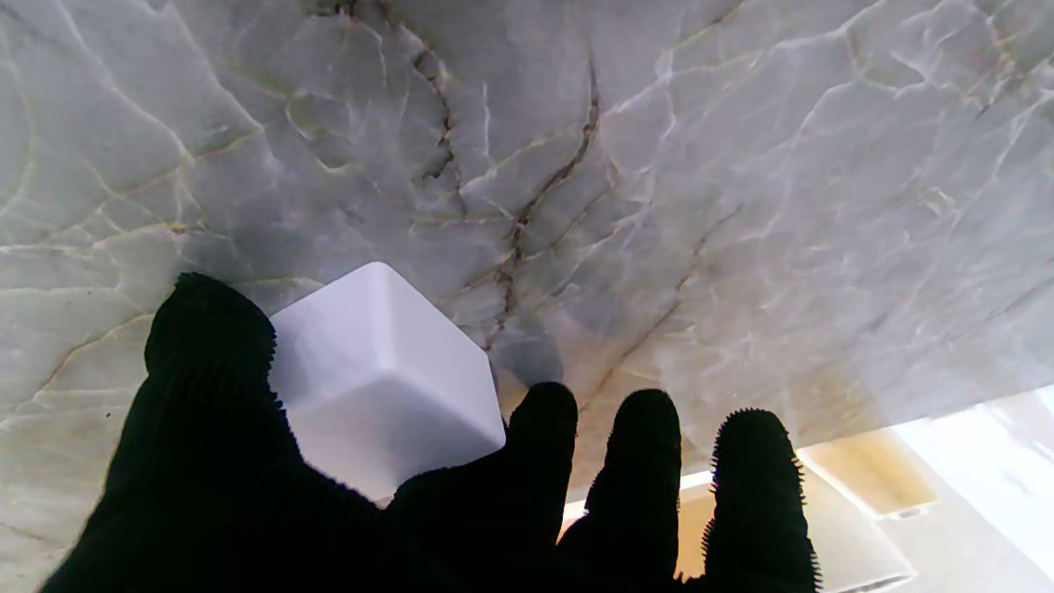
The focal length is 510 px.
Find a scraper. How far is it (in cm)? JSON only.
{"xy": [379, 379], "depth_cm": 10.5}
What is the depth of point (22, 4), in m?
0.069
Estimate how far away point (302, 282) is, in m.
0.120
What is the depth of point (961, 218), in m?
0.154
